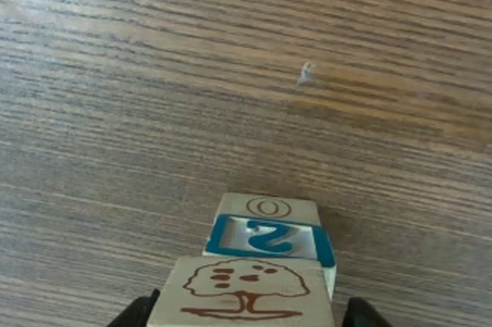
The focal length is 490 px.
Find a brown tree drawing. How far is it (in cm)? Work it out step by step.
Position in the image: (250, 279)
Edges: (186, 288), (307, 288)
Apparent size = 307 - 186 = 121 px
Physical size ≈ 2.2 cm
Distance from the camera = focal length × physical size / apparent size = 490 × 2.2 / 121 = 8.9 cm
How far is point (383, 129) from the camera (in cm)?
15.8
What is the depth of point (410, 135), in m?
0.158
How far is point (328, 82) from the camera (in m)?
0.157
